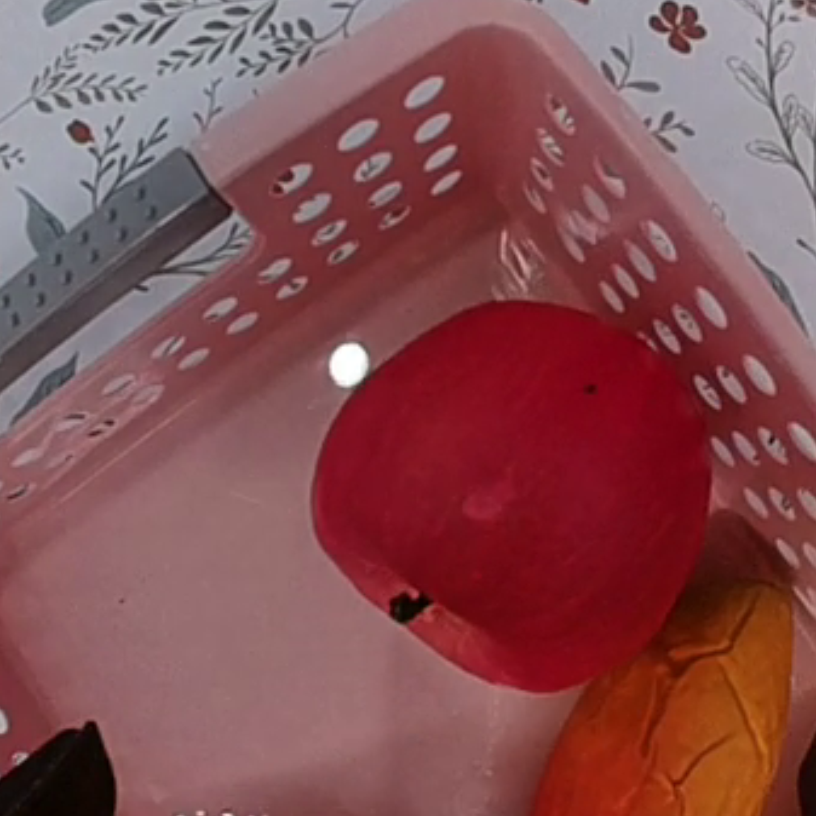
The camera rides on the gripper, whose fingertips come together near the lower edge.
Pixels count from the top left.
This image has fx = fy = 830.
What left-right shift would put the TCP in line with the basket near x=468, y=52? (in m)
right 0.003 meters

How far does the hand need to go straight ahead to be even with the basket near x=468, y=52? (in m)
about 0.088 meters

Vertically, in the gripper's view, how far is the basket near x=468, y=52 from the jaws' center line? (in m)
up 0.076 meters

